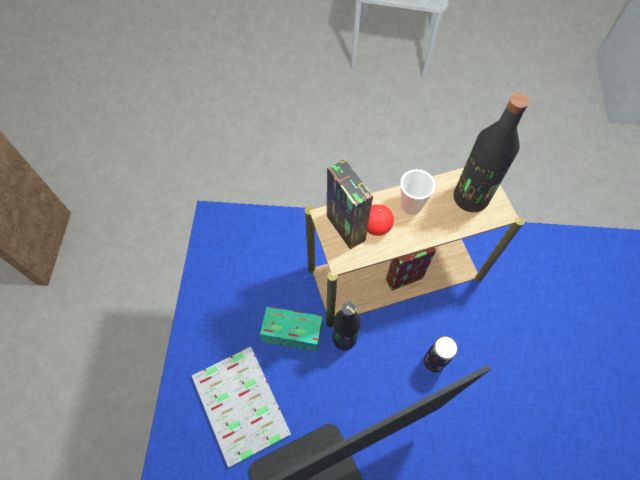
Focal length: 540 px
* **distance from the book @ (240, 406) to the spot at pixel (440, 213):** 0.6 m
* **distance from the box @ (409, 268) to the cup @ (416, 188):** 0.2 m
* **distance from the spot at pixel (314, 338) to the spot at pixel (181, 308):** 0.4 m
* **distance from the spot at pixel (469, 274) to the spot at pixel (78, 330):** 1.7 m
* **estimated depth of the cup @ (416, 188):** 1.1 m
